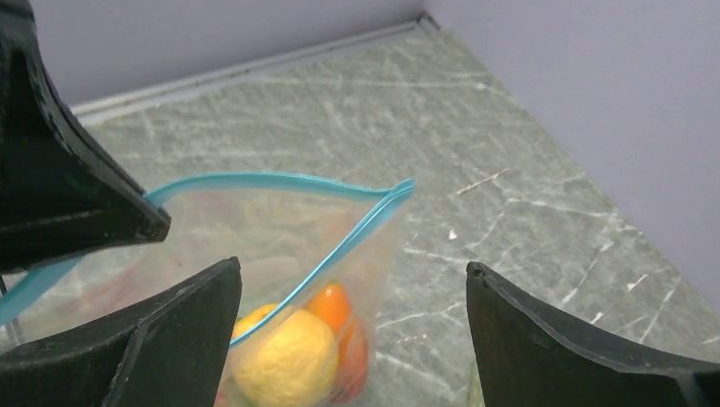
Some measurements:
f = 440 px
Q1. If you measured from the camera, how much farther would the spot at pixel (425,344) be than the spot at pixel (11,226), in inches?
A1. It's 11 in deeper.

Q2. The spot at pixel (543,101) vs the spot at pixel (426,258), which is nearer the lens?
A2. It looks like the spot at pixel (426,258) is nearer.

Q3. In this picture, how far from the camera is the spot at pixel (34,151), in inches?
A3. Close to 6 in.

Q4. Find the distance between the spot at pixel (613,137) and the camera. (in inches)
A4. Close to 24 in.

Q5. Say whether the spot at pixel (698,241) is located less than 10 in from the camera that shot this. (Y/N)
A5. N

